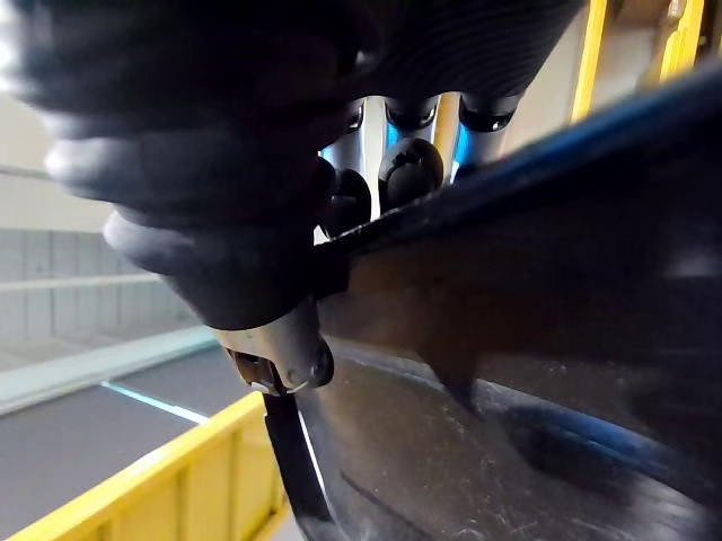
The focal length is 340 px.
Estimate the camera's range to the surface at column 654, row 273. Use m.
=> 0.066 metres.
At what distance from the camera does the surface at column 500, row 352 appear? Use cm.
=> 9.0 centimetres.
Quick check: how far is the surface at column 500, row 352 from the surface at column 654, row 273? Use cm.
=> They're about 3.7 centimetres apart.
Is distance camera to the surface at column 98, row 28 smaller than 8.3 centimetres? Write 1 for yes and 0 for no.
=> 1
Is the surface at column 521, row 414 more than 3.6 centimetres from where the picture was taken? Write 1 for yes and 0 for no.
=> 1
